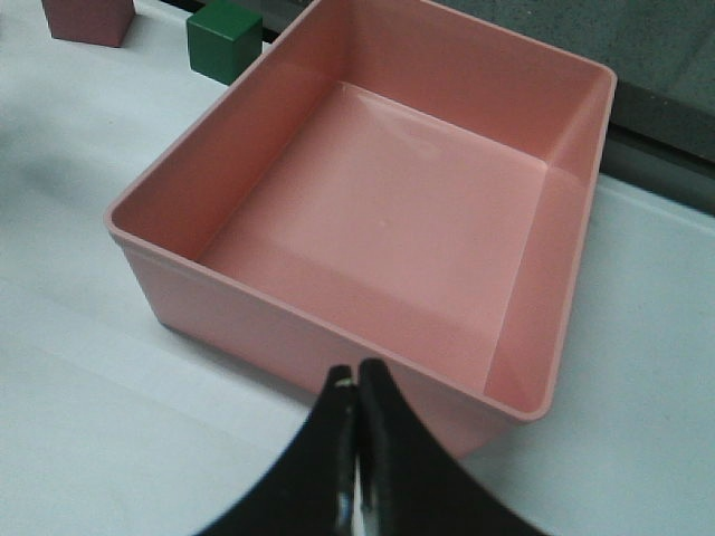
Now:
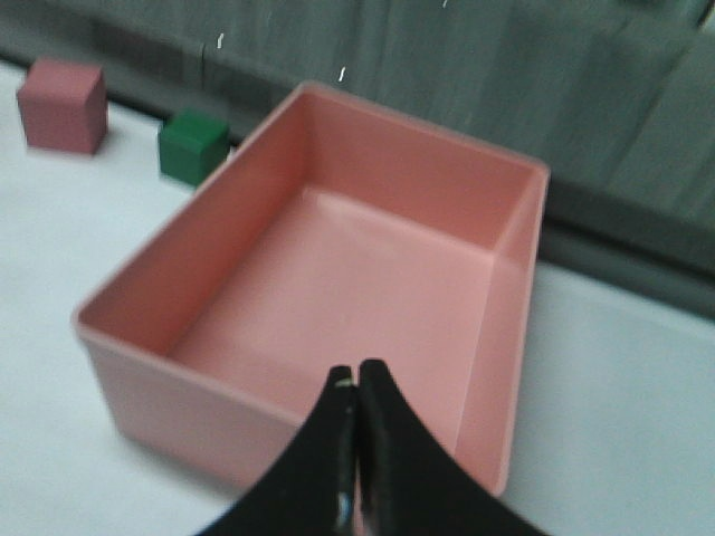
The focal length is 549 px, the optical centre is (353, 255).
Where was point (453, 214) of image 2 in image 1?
[508, 118]
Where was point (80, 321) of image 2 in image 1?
[113, 220]
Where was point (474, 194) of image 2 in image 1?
[535, 96]
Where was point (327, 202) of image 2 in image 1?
[367, 100]
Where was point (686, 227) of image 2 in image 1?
out of view
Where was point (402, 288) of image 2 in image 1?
[447, 198]
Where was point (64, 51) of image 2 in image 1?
out of view
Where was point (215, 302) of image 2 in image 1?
[251, 204]
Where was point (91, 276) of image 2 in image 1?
[125, 171]
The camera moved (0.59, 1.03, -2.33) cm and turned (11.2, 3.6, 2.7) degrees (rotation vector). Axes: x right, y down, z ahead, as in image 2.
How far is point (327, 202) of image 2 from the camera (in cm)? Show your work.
In image 1: (367, 100)
Lens distortion: small
Without the rotation = (367, 100) rotated by (-11.2, -3.6, -2.7) degrees = (328, 211)
Disparity in y = 211 - 202 = 9 px, too small to triangulate
Depth by eye ~ 56.8 cm
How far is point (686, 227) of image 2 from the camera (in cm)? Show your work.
In image 1: out of view, so can't triangulate
Depth by eye ~ 48.7 cm
